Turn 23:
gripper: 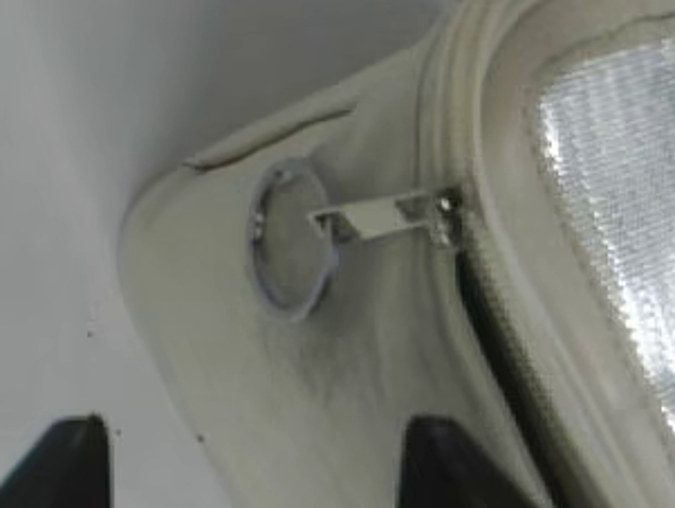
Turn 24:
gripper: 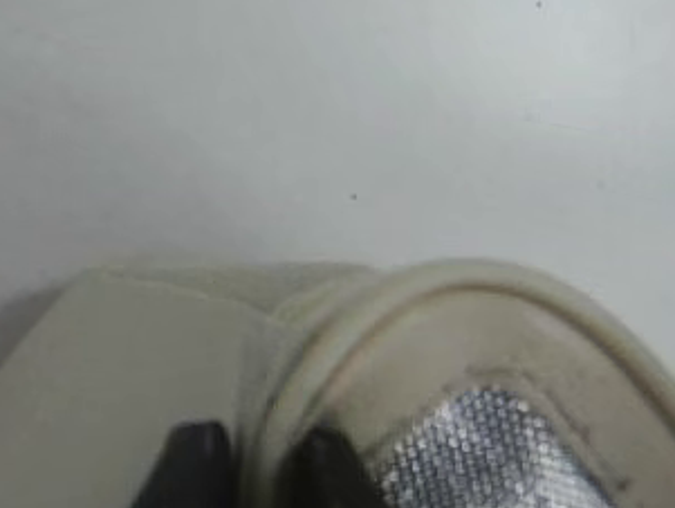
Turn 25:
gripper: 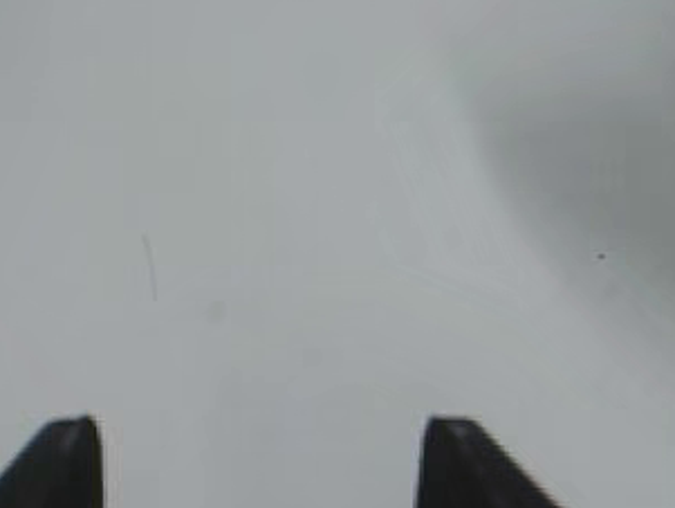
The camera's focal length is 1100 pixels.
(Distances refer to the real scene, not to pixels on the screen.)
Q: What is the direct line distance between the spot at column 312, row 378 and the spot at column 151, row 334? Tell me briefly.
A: Roughly 2.8 inches in a straight line.
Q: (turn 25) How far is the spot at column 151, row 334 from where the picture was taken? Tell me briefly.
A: I'd estimate 17.8 inches.
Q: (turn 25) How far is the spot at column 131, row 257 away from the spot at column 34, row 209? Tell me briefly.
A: It comes to 2.3 inches.
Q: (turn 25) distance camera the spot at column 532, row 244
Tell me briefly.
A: 19.0 inches from the camera.
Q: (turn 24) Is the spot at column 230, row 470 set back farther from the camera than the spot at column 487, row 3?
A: No.
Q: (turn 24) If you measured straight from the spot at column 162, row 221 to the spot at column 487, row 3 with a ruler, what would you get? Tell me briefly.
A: Estimated: 4.6 inches.
